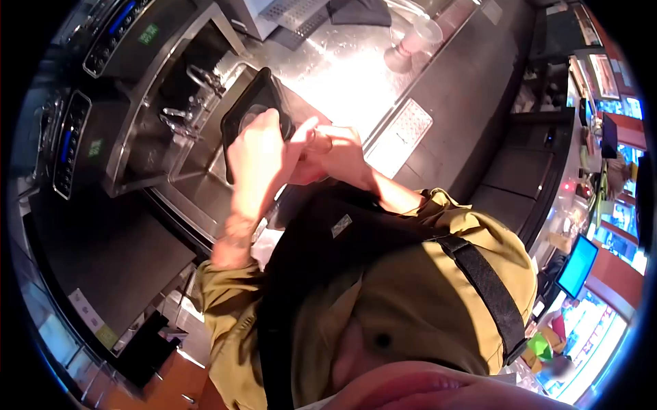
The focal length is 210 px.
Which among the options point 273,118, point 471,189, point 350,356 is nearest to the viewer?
point 350,356

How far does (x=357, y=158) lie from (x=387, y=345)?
0.813 ft

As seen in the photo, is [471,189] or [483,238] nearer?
[483,238]

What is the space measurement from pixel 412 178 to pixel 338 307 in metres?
1.33

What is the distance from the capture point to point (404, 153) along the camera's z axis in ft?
4.41

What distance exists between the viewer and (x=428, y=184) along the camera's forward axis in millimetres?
1337

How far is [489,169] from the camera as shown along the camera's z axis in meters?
1.33

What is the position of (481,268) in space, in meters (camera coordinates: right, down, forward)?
(0.145, 0.061, 0.160)

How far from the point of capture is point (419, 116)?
4.341 feet

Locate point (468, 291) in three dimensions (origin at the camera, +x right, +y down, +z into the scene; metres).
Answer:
(0.127, 0.080, 0.155)

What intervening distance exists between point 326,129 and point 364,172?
8.5cm

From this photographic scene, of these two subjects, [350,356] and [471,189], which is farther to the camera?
[471,189]

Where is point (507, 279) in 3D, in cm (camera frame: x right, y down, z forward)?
(16.7, 7.0, 13.9)

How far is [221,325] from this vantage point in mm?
207

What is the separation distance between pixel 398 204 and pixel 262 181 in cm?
23.0

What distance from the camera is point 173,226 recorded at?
1.813ft

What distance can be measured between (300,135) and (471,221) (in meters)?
0.23

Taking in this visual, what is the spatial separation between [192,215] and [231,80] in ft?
1.40

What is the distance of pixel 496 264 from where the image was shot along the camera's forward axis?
0.510ft

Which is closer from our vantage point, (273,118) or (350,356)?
(350,356)

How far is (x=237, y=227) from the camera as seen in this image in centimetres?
25.7

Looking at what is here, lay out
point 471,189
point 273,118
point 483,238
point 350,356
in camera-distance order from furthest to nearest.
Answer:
point 471,189 → point 273,118 → point 483,238 → point 350,356

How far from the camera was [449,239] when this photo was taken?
0.703 ft
